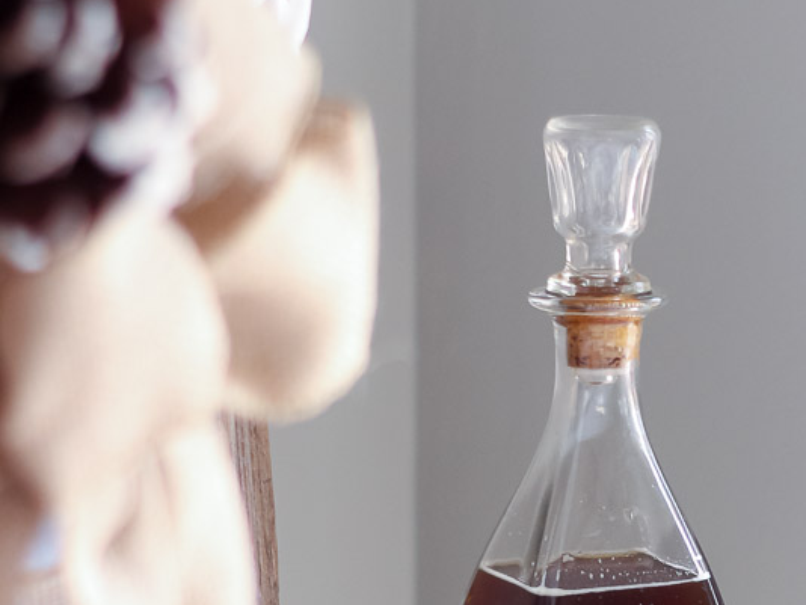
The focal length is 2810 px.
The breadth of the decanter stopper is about 3.2 centimetres.
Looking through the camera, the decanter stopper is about 91.0 centimetres away.
